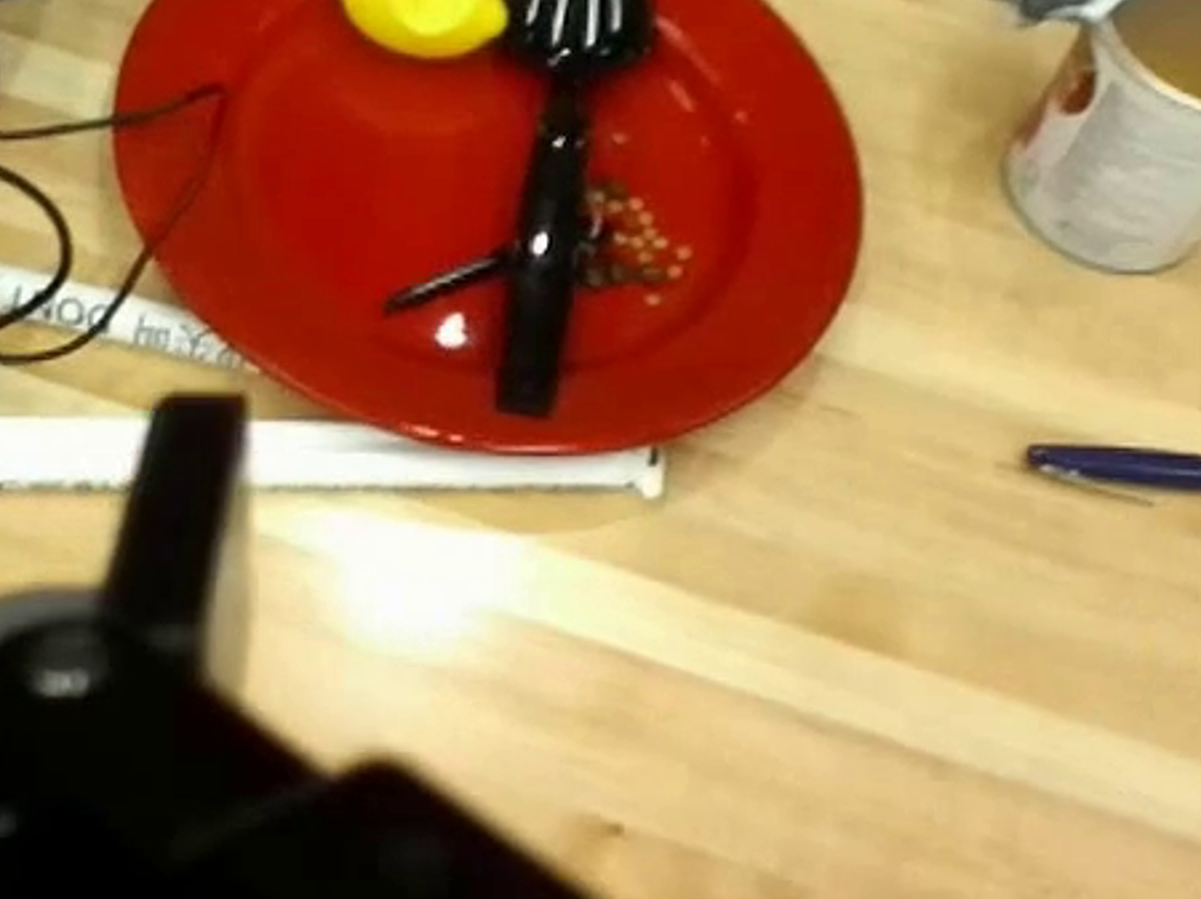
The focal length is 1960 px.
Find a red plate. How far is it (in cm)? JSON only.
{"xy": [260, 153], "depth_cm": 69.3}
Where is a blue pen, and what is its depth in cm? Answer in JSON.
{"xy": [1175, 468], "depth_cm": 66.1}
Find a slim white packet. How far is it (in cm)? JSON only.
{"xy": [404, 462], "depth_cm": 62.9}
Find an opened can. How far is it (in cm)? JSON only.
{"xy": [1122, 142], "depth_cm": 67.4}
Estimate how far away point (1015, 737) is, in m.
0.604
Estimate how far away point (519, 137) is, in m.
0.718
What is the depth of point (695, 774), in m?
0.583
